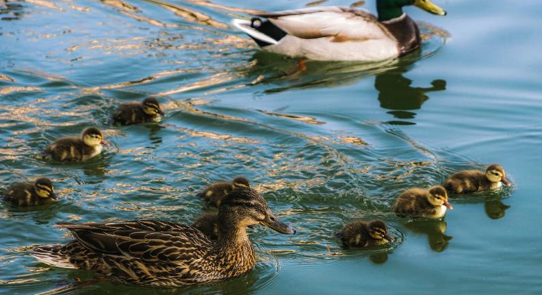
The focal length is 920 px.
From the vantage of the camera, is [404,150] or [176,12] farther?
[176,12]

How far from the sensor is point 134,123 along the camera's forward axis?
7.60m

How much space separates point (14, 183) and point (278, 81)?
128 inches

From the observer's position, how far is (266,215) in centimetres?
516

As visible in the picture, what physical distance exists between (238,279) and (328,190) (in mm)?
1303

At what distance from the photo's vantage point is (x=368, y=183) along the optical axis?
6.45 meters

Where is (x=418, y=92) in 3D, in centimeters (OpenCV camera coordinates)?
(136, -51, 849)

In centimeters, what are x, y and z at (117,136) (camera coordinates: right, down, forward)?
(-124, -9, 746)

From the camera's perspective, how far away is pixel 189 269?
5.07m

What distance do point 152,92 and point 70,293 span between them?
145 inches

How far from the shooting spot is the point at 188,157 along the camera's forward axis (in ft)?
22.7

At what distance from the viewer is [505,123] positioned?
7512 millimetres

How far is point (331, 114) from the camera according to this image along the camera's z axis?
25.7 ft

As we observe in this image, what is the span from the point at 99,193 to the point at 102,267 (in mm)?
1304

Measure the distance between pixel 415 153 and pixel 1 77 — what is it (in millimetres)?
3995

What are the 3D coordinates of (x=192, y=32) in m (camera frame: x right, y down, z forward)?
(-0.87, -1.26, 10.10)

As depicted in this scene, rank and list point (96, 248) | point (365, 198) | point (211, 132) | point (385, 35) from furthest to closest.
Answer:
1. point (385, 35)
2. point (211, 132)
3. point (365, 198)
4. point (96, 248)

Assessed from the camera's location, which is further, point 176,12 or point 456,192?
point 176,12

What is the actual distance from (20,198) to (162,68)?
319cm

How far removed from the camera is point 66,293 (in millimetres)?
5032

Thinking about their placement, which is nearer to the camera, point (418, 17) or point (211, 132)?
point (211, 132)

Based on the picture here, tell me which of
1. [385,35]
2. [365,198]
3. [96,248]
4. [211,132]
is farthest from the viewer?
[385,35]

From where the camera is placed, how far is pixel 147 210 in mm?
6055
